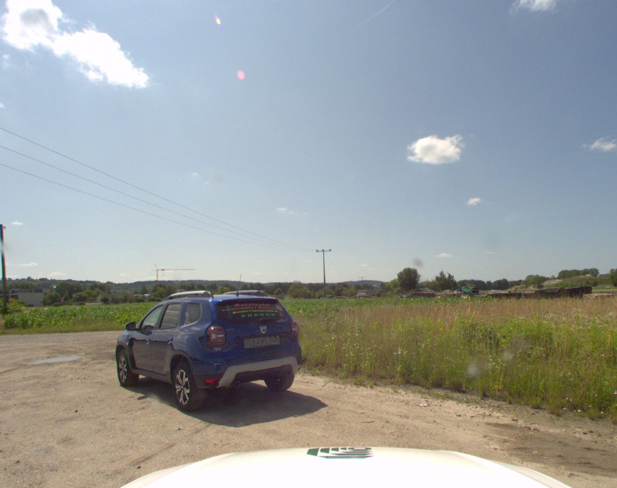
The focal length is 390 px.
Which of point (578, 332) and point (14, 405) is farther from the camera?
point (578, 332)

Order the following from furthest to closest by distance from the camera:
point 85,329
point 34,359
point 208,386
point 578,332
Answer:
1. point 85,329
2. point 34,359
3. point 578,332
4. point 208,386

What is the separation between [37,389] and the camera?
7378 mm

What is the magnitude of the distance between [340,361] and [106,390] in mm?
4474

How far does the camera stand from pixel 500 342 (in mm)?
6365

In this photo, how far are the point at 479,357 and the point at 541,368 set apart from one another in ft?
3.53

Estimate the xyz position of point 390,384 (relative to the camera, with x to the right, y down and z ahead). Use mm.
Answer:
(1443, 2421, 6575)

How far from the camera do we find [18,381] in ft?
26.7

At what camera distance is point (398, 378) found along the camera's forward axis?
655cm

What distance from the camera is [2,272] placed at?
35.9 metres

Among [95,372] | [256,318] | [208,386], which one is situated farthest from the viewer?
[95,372]

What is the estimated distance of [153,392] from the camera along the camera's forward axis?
6696 millimetres

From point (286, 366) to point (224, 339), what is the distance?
38.7 inches

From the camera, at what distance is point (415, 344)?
7.21 meters

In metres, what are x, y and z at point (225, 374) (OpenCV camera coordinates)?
(-1.08, 1.70, 5.07)

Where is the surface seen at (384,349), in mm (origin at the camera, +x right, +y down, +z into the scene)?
(1539, 2091, 7646)

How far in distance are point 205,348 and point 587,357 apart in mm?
5672

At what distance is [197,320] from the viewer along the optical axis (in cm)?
549

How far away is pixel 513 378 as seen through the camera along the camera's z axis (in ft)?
18.1

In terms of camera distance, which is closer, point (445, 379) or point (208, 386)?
point (208, 386)

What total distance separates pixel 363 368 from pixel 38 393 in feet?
19.2

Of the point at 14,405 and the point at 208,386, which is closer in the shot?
the point at 208,386

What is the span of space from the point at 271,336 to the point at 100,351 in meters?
9.32
